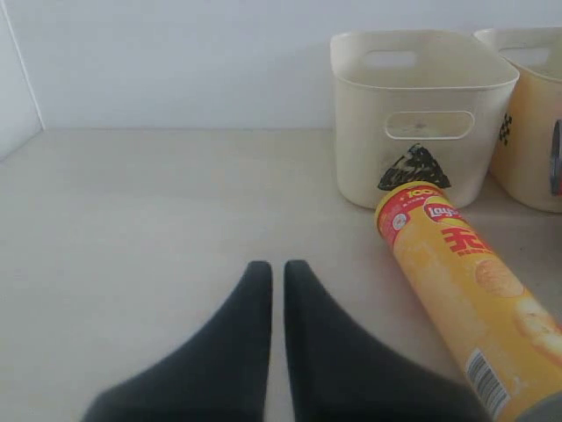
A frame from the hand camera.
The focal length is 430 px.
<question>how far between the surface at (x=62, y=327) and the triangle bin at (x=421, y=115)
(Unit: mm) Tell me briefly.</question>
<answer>Looks like 364 mm.</answer>
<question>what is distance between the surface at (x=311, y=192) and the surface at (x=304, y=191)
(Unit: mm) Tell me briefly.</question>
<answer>The distance is about 9 mm.</answer>
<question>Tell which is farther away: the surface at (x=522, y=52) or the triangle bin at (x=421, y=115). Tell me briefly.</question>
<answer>Probably the surface at (x=522, y=52).</answer>
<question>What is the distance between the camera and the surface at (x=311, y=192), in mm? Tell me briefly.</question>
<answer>Close to 515 mm.</answer>
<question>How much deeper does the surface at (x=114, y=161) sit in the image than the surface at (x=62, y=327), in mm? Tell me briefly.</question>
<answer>About 266 mm further away.</answer>
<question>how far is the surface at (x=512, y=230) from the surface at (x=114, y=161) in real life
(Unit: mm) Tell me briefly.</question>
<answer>Straight line: 498 mm.</answer>
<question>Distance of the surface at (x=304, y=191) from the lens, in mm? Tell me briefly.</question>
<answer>Roughly 517 mm from the viewpoint.</answer>
